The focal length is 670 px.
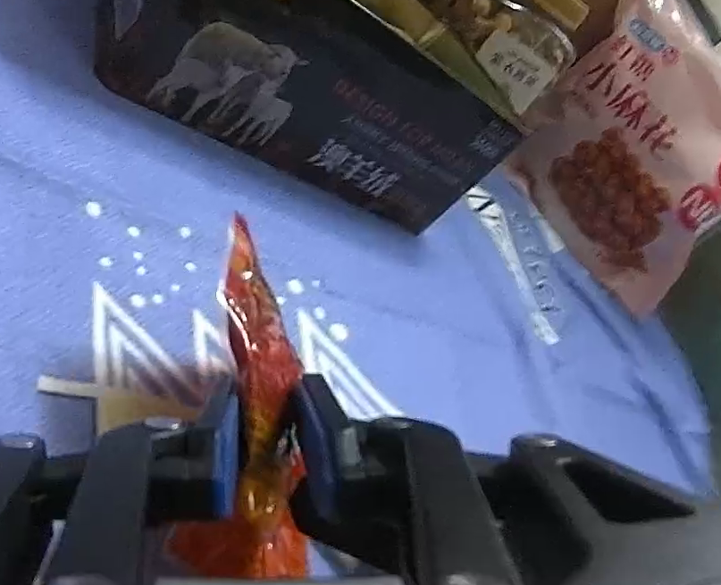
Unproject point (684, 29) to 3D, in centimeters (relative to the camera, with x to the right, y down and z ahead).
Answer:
(27.6, -20.8, 47.3)

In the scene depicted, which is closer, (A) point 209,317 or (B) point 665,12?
(A) point 209,317

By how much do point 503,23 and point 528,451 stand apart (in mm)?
367

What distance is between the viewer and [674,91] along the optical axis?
48.3cm

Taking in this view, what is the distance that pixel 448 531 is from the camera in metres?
0.073

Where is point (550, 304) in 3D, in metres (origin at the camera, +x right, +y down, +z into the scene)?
(0.129, 0.009, 0.438)

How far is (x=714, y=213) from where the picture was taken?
0.510 metres

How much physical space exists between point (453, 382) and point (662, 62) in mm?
358

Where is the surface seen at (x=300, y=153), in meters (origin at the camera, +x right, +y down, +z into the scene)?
(-0.026, -0.062, 0.291)

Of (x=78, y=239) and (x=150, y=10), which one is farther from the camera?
(x=150, y=10)

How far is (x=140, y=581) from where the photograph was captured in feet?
0.206

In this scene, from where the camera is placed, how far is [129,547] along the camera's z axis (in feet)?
0.215

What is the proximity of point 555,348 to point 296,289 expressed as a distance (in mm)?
216

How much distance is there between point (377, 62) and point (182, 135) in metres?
0.085

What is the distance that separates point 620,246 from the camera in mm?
541

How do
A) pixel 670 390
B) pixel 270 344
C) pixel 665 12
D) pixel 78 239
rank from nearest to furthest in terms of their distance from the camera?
pixel 270 344 → pixel 78 239 → pixel 665 12 → pixel 670 390

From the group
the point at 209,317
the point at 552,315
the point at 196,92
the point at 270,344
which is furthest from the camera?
the point at 552,315

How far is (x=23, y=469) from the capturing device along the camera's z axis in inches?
3.06

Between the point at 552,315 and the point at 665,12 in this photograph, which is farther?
the point at 665,12

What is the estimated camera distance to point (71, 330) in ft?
0.533

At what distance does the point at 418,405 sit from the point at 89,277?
0.464 ft

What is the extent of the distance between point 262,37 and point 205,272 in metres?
0.094

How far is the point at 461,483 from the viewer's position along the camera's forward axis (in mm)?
84
